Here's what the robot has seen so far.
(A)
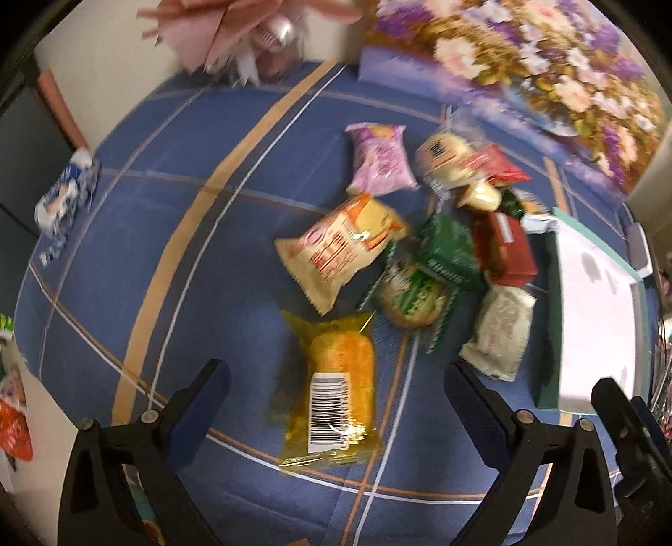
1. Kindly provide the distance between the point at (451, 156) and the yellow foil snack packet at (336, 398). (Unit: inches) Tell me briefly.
approx 8.5 inches
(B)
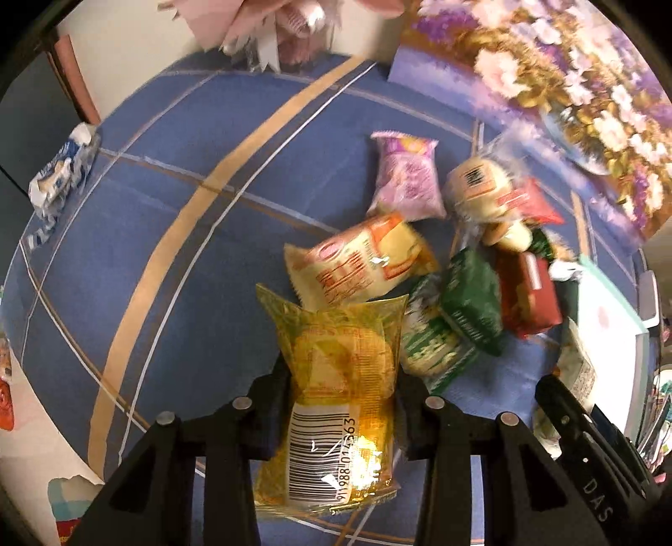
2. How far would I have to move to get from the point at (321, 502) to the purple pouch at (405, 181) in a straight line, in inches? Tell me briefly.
Somewhere around 8.5 inches.
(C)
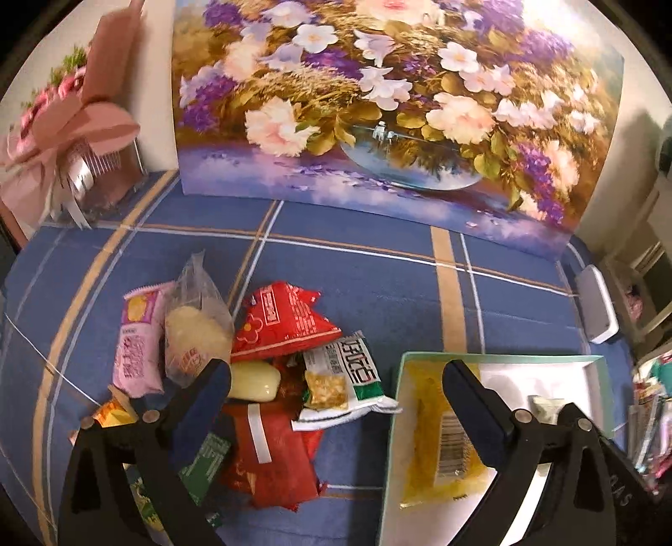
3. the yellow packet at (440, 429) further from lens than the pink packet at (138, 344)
no
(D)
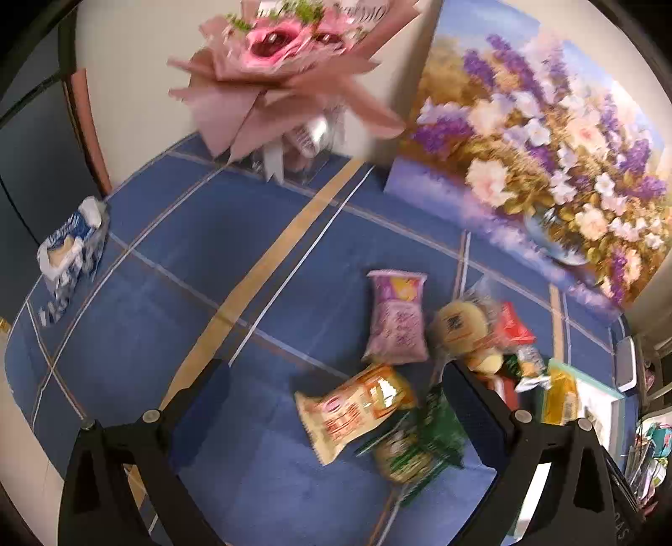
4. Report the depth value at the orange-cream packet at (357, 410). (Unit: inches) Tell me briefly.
Looks like 7.4 inches.
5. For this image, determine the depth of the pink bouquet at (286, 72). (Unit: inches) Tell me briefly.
Depth: 7.4 inches.
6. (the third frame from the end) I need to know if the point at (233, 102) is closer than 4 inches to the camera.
no
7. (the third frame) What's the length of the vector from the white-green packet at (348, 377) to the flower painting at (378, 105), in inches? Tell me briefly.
10.0 inches or so.
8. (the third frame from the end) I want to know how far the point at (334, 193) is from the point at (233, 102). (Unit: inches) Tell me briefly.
Roughly 8.6 inches in a straight line.
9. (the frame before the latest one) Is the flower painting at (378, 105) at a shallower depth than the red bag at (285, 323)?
no
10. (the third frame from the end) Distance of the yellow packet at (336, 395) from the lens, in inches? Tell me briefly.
About 3.1 inches.
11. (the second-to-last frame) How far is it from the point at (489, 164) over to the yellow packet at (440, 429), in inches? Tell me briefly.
Best guess: 10.8 inches.
